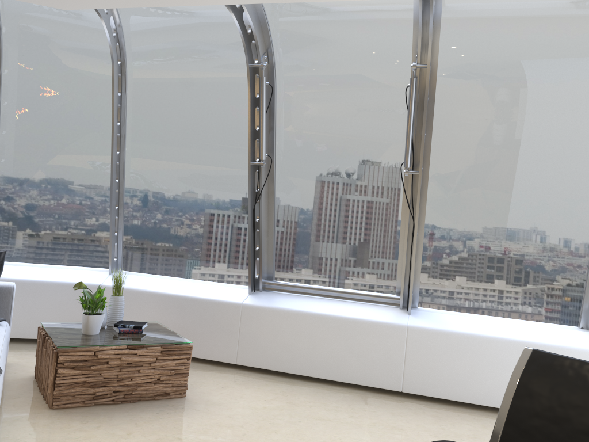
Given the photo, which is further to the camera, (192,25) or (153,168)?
(153,168)

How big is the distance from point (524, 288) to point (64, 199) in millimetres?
4683

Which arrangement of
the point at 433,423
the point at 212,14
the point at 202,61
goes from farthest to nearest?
the point at 202,61 > the point at 212,14 > the point at 433,423

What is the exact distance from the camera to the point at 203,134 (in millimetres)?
5131

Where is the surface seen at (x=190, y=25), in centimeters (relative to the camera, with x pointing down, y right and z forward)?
(-179, -95, 466)

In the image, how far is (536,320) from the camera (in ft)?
15.2

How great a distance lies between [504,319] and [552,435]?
3189mm

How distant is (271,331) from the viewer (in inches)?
187

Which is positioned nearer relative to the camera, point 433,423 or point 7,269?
point 433,423

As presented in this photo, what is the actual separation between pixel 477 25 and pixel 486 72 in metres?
0.42

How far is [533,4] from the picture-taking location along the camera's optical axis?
380cm

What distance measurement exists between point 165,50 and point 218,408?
3321mm

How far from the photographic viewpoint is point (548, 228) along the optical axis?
14.6 feet

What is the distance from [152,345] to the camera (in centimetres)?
377

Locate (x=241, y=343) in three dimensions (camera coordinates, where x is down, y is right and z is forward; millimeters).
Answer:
(1158, -496, 4811)

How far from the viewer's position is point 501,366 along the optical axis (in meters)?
4.22

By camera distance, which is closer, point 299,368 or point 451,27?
point 451,27

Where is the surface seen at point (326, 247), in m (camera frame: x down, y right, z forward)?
(0.26, 0.32, 5.04)

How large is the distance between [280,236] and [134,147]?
1.81 metres

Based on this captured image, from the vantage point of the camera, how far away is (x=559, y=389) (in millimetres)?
1765

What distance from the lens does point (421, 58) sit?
4.32 meters

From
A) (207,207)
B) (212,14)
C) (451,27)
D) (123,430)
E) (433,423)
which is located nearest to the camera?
(123,430)

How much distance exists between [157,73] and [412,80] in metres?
2.52
